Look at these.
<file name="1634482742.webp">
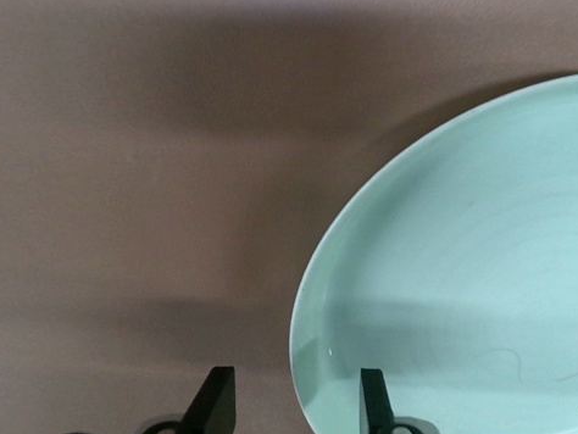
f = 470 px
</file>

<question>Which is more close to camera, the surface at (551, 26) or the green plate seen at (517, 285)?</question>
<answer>The surface at (551, 26).</answer>
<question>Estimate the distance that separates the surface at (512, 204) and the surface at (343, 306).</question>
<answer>Roughly 2.6 inches.</answer>
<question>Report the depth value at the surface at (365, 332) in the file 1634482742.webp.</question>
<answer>Roughly 6.7 inches.</answer>
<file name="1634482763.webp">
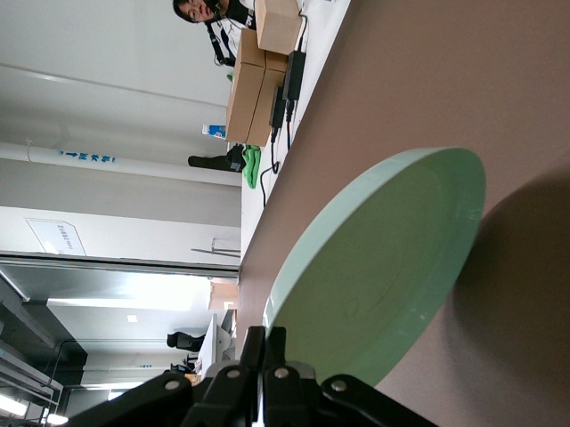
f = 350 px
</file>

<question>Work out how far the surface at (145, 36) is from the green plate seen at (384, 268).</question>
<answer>Roughly 123.6 inches.</answer>
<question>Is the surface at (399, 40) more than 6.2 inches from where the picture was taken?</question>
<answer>Yes.</answer>
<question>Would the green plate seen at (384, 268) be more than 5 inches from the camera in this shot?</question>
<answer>Yes.</answer>
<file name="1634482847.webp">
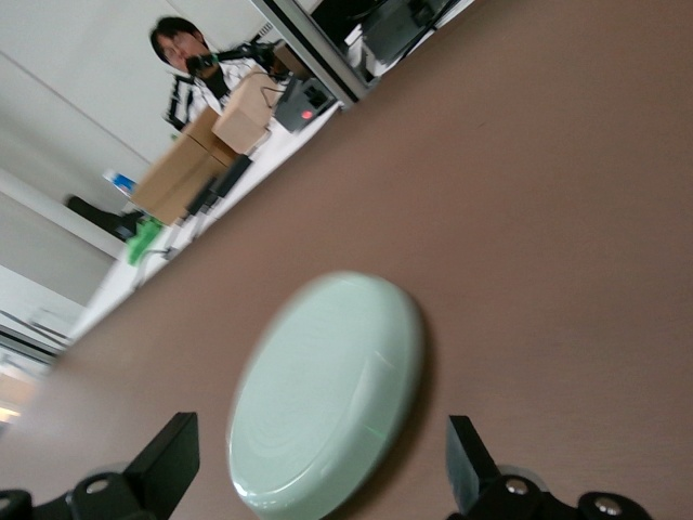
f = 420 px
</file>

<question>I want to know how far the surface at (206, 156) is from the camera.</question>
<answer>Roughly 41.3 inches.</answer>
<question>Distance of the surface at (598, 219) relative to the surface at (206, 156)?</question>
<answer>Roughly 39.0 inches.</answer>
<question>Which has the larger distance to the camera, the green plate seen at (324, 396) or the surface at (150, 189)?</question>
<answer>The surface at (150, 189).</answer>
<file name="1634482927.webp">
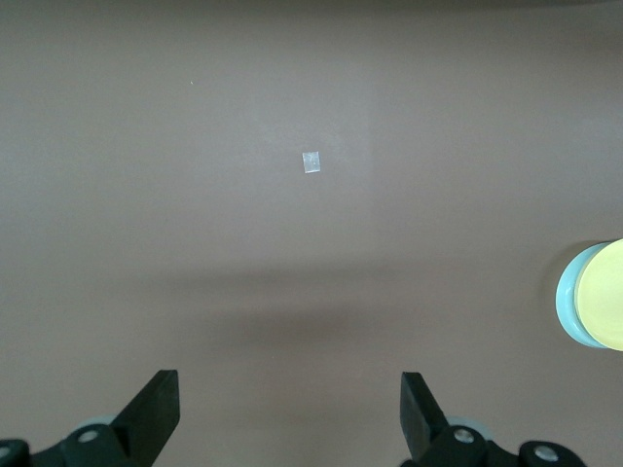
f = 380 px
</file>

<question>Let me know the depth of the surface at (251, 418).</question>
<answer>Roughly 24.1 inches.</answer>
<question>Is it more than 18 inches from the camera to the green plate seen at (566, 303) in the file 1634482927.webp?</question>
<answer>Yes.</answer>
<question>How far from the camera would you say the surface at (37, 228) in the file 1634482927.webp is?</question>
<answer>Roughly 22.1 inches.</answer>
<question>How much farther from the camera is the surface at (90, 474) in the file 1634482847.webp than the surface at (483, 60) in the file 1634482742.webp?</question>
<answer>15.7 inches.</answer>
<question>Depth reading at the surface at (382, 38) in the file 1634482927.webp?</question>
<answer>Roughly 22.0 inches.</answer>
